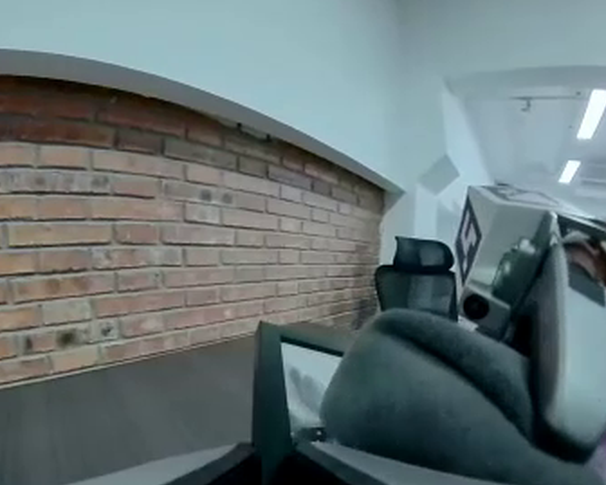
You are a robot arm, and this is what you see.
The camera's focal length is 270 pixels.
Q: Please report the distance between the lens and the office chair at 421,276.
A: roughly 53.5 inches
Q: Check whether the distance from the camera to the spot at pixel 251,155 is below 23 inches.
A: no
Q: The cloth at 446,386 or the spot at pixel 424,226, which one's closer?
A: the cloth at 446,386
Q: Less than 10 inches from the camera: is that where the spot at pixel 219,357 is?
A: no
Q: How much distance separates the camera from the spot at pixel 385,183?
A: roughly 57.7 inches
